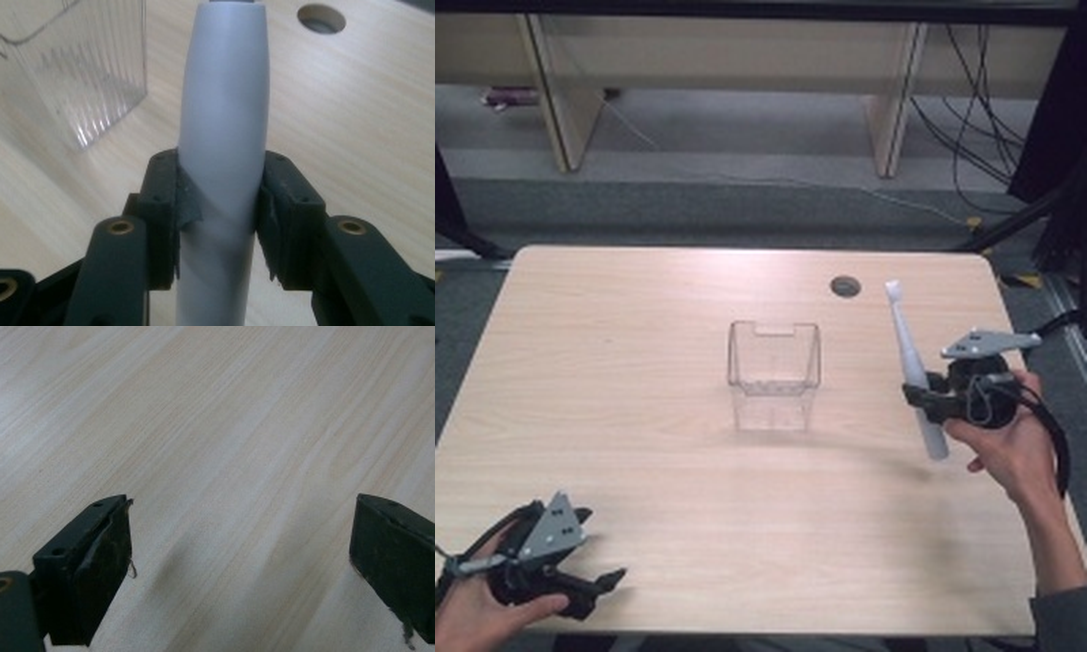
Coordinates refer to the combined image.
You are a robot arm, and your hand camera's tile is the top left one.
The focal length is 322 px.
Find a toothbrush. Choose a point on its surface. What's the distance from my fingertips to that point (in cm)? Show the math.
Where the fingertips would meet: pixel (212, 171), depth ≈ 11.2 cm
Toothbrush: pixel (222, 138), depth ≈ 8.3 cm
Forward = object depth − fingertip depth = 8.3 − 11.2 = -2.9 cm
Right of the fingertips ≈ 0.0 cm
Down from the fingertips ≈ -1.0 cm
Distance = √(forward² + right² + down²) = √((-2.9)² + 0.0² + (-1.0)²) = 3.1 cm
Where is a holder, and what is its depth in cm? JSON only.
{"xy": [74, 58], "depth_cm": 17.7}
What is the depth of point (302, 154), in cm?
24.2
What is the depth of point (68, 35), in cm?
16.5
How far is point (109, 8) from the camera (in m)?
0.177
